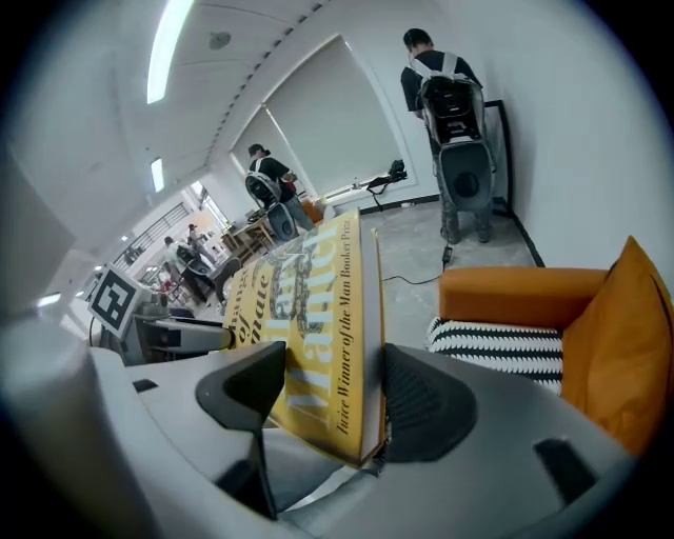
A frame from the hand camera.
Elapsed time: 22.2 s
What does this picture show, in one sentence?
It shows a wide-angle view of a gripper holding a yellow book in a room where several people are standing in the background.
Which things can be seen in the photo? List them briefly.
Book, gripper, orange seat, cushions, people, backpack-like gear, window blinds, ceiling lights, square black and white marker
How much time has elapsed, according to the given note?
The elapsed time is 22.2 s.
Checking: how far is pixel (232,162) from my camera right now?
300 centimeters.
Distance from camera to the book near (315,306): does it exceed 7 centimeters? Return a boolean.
True
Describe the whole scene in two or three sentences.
A gripper holds a yellow paperback in a bright room with white walls and a grey floor. An orange seat with a black and white patterned cushion is on the right. Several people wearing backpack-like gear stand further back, near windows with pale blinds.
